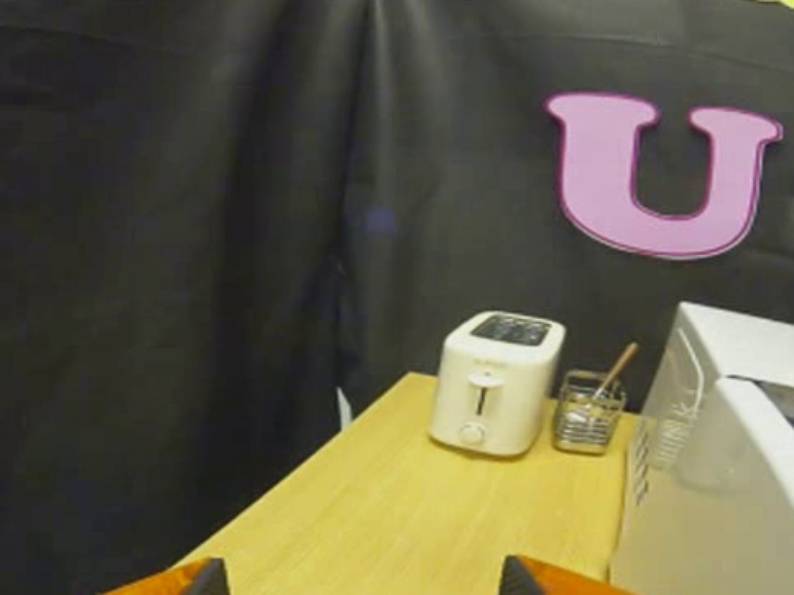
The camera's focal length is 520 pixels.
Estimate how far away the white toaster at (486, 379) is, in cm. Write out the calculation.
Physical span ≈ 12.4 cm
Endpoints: (439, 369), (550, 394)
Span in the image = √((550 − 439)² + (394 − 369)²) = 114 px
Depth = focal length × physical span / span in the image = 520 × 12.4 / 114 = 56.6 cm
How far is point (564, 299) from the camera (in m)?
0.692
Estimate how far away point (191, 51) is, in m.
0.468
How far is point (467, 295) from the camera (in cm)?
73.9
